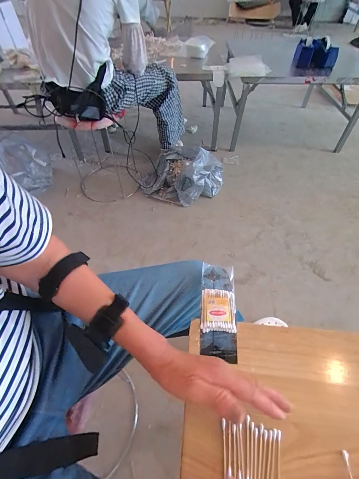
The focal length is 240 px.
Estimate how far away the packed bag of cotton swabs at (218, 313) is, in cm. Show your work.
Edges: (219, 266), (219, 357)
Real span: about 16.5 cm
Apparent span = 357 - 266 = 91 px
Depth = focal length * real span / apparent span = 240 * 16.5 / 91 = 43.5 cm
